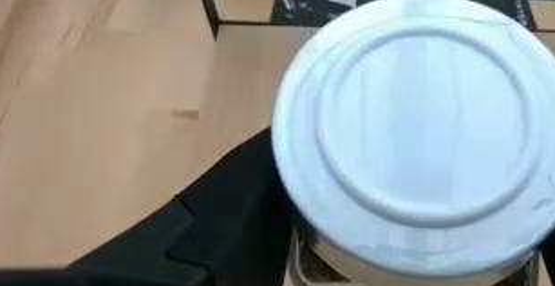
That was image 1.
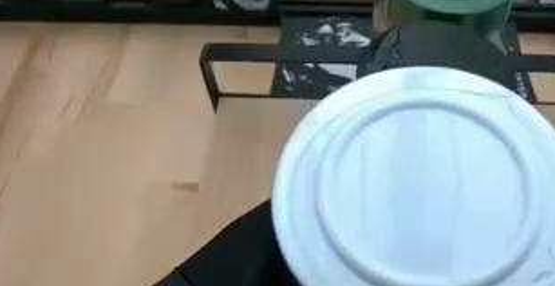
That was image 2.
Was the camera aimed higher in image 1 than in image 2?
no

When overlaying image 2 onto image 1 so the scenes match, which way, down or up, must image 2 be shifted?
up

